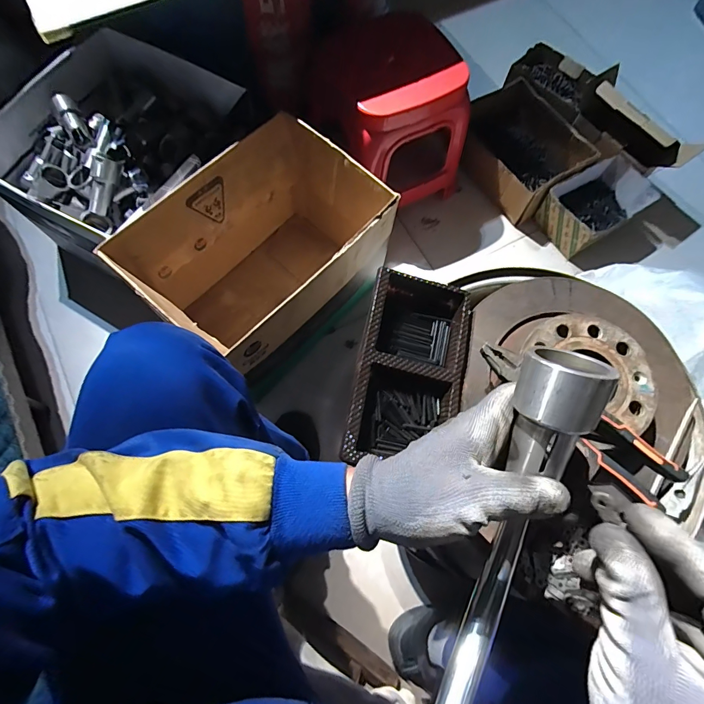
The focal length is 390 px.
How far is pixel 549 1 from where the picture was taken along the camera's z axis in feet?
3.497

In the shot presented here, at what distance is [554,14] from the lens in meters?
1.061

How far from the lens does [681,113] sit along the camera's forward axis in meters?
1.015

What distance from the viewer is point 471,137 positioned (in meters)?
0.894

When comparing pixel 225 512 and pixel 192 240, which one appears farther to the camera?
pixel 192 240

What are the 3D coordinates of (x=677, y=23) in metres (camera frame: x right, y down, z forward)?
(0.889, -0.896, 1.075)

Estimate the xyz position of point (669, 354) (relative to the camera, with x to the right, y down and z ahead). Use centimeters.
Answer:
(37.4, 0.4, 46.3)

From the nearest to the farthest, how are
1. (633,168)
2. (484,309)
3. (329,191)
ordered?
(484,309), (329,191), (633,168)

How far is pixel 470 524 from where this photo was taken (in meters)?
0.205

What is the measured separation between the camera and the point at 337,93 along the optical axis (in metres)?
0.781

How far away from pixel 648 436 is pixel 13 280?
1.014 m

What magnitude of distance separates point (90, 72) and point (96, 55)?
0.029m

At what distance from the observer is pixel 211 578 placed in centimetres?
22.9

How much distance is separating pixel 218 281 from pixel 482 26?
37.81 inches

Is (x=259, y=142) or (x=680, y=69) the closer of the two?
(x=259, y=142)

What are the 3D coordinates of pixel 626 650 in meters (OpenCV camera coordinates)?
(0.122, 0.132, 0.174)

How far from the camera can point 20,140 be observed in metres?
0.620

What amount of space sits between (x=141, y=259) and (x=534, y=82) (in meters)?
0.896

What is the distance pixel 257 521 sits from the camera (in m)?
0.228

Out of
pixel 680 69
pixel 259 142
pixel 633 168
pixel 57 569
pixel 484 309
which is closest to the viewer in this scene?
pixel 57 569

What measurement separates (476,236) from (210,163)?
23.34 inches

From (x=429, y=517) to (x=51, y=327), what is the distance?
87.4 centimetres

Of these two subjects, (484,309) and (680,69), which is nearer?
(484,309)
